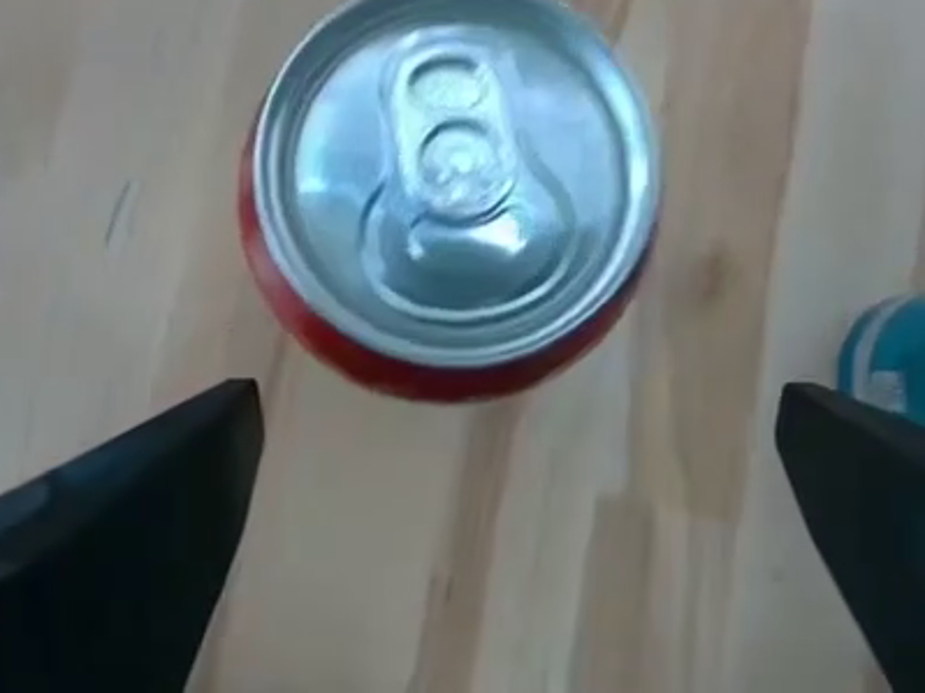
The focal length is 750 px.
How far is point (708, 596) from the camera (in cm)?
22.1
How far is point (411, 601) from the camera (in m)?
0.215
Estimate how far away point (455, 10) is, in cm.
10.4
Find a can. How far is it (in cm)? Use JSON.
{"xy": [450, 205], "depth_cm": 10.0}
